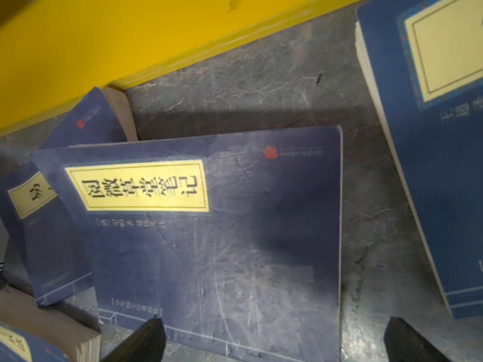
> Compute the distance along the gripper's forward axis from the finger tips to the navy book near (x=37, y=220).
14.0cm
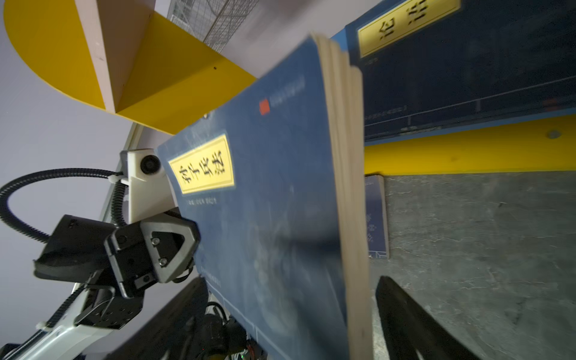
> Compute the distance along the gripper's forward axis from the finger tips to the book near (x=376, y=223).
21.1cm
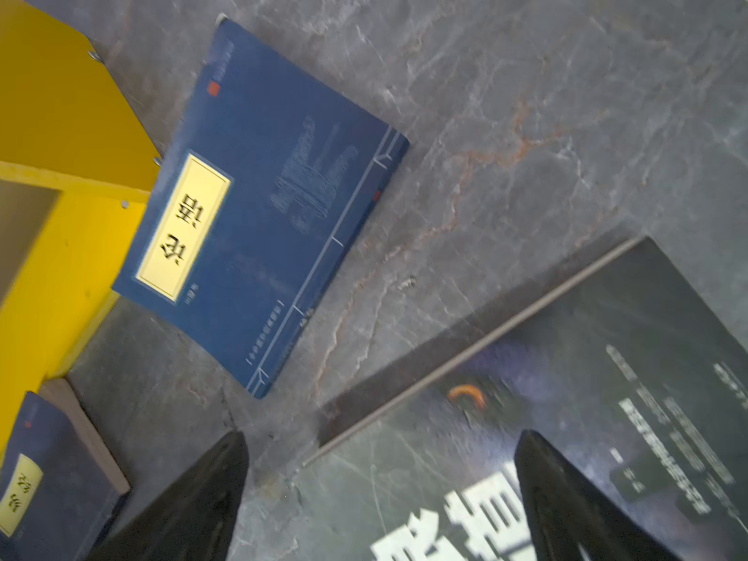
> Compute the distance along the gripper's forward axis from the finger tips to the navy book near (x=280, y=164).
14.4cm
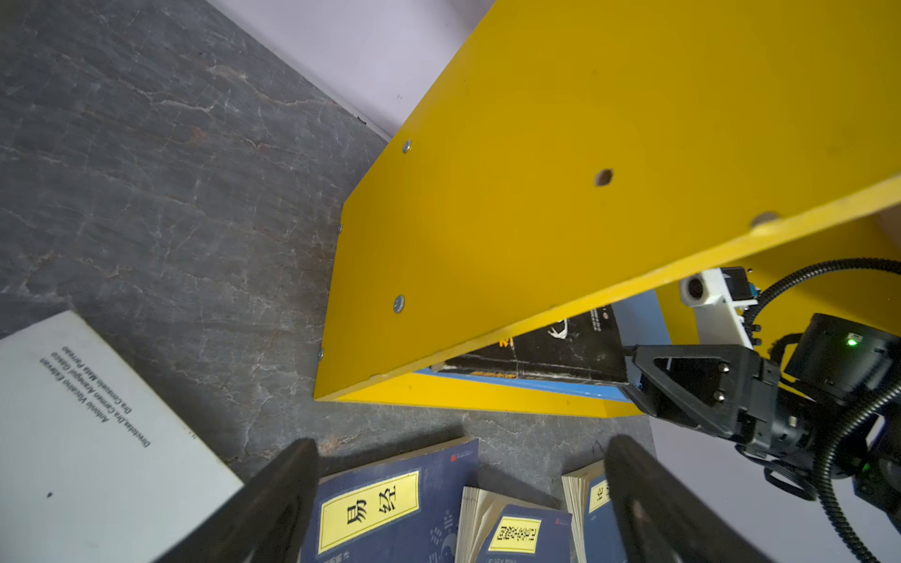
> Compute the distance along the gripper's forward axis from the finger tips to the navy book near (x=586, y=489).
19.5cm
